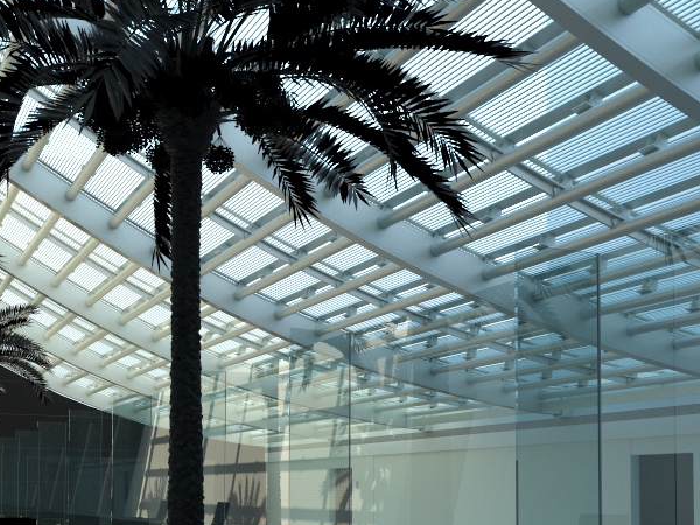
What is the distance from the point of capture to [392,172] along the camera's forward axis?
7301 mm

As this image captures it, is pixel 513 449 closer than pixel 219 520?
Yes

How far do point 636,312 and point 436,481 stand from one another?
79.5 inches

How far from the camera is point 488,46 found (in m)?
7.66

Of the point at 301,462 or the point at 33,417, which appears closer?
the point at 301,462

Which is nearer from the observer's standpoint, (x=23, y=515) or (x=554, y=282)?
(x=554, y=282)

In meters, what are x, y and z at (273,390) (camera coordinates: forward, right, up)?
(9.27, -0.69, -1.16)

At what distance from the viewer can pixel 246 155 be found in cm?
1469

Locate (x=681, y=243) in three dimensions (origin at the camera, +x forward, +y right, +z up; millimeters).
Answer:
(5010, 1541, 71)

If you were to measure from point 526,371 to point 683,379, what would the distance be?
0.73m

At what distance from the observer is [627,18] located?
986 centimetres

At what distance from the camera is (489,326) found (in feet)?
20.7

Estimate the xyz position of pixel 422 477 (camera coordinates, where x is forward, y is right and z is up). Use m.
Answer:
(6.79, 0.50, -1.44)

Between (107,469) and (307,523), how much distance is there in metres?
8.09

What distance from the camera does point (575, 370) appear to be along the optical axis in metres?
5.32

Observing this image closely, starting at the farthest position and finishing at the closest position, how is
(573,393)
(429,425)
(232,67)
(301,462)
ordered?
(232,67) > (301,462) > (429,425) > (573,393)

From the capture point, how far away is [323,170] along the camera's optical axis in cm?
1025

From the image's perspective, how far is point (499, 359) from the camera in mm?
6178

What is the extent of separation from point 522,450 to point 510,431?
918mm

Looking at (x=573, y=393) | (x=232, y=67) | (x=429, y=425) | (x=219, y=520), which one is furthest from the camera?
(x=219, y=520)

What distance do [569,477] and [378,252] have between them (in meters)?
10.4

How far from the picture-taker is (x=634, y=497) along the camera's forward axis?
5031 millimetres

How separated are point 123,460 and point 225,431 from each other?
288 cm
